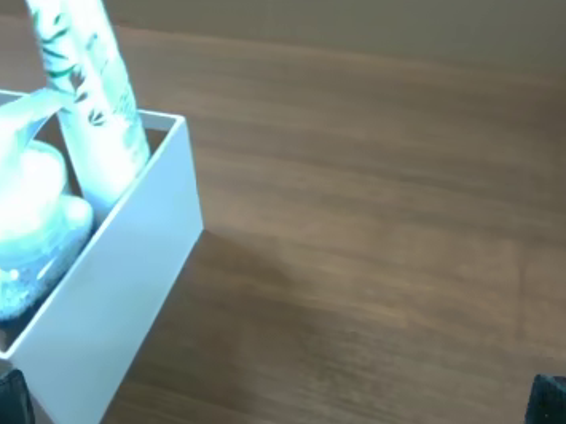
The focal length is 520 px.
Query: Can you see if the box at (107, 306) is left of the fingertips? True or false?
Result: true
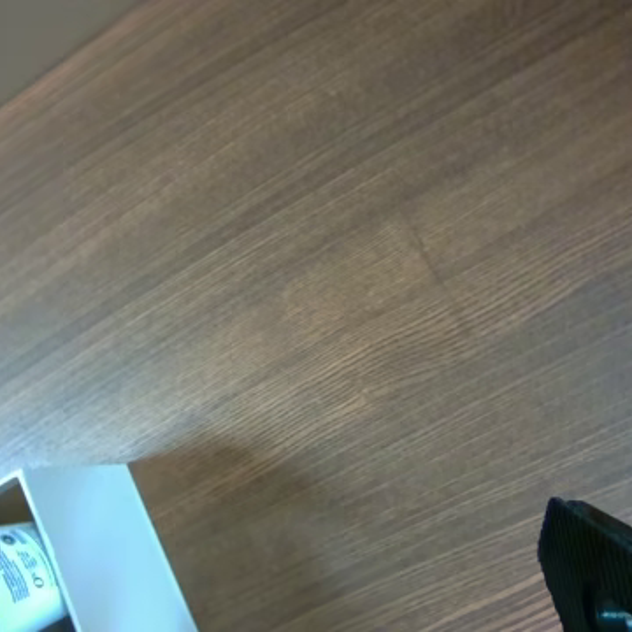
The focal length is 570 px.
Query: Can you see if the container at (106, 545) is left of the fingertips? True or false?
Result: true
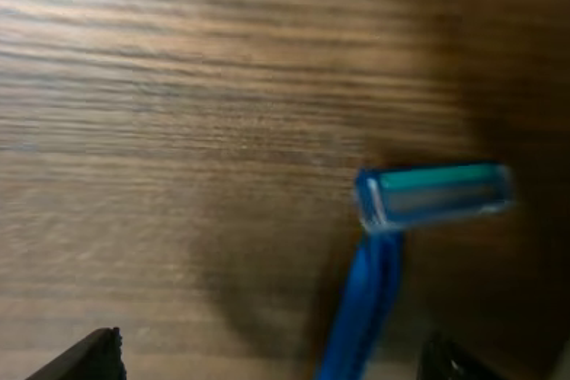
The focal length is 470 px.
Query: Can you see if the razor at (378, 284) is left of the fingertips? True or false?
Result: false
